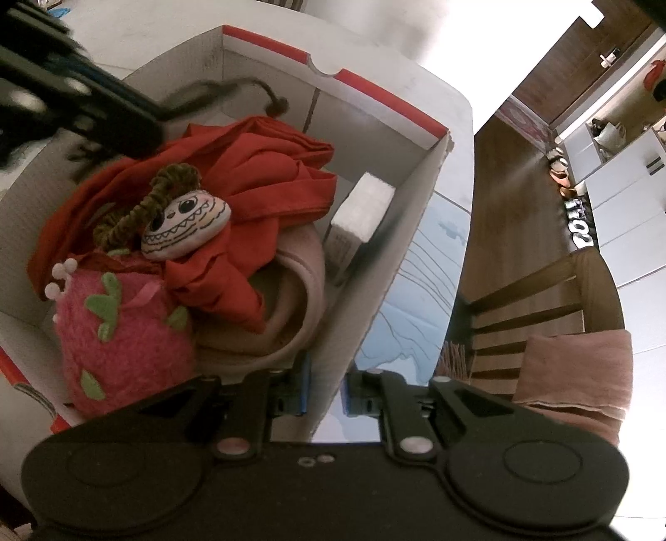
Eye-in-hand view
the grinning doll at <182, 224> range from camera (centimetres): 12.9
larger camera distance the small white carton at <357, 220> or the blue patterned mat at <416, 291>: blue patterned mat
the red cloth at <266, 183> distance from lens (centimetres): 17.2
